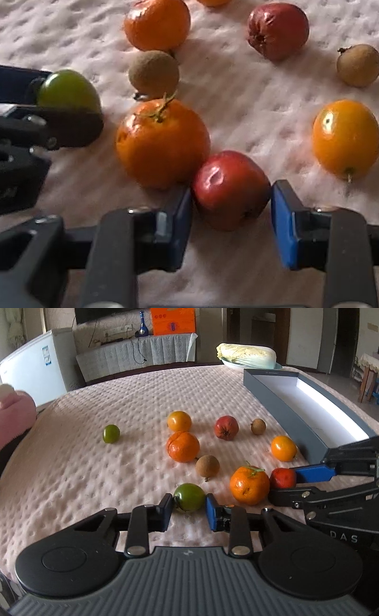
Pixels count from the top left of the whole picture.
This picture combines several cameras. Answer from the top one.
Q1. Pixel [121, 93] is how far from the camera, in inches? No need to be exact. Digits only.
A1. 9

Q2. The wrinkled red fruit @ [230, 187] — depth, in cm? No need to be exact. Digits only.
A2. 14

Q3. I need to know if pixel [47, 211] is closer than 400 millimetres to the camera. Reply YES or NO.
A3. YES

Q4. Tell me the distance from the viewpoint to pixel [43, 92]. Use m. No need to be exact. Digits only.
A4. 0.20

